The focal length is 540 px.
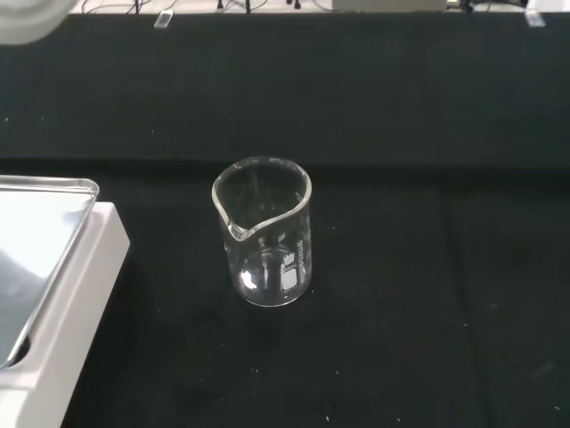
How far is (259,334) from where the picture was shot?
397 mm

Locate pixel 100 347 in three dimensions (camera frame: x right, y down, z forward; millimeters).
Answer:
(-135, 95, 395)

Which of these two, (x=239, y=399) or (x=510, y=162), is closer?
(x=239, y=399)

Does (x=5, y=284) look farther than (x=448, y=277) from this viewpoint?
No

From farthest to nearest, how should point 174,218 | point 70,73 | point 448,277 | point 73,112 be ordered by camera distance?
point 70,73 → point 73,112 → point 174,218 → point 448,277

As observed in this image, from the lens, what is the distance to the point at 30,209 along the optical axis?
392 millimetres

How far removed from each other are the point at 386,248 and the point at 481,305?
8.6 centimetres

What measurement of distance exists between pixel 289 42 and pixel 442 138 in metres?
0.257

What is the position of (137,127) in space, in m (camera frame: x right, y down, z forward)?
(-0.160, -0.094, 0.582)

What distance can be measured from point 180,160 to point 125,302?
0.562ft

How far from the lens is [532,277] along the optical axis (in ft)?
1.400

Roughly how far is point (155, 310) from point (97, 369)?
0.058 meters

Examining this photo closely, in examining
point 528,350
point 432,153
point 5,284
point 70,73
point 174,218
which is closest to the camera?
point 5,284

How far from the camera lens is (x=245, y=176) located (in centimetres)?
39.4

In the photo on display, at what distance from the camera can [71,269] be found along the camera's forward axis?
1.207ft

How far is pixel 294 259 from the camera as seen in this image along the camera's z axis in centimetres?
38.2

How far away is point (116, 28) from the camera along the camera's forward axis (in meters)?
0.739

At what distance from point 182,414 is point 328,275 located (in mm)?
151

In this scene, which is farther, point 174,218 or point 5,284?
point 174,218

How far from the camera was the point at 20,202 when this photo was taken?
39.7 centimetres

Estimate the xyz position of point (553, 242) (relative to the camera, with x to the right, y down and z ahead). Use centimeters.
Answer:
(21.8, 2.3, 45.1)

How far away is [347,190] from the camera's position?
503 mm

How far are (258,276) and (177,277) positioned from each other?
83mm
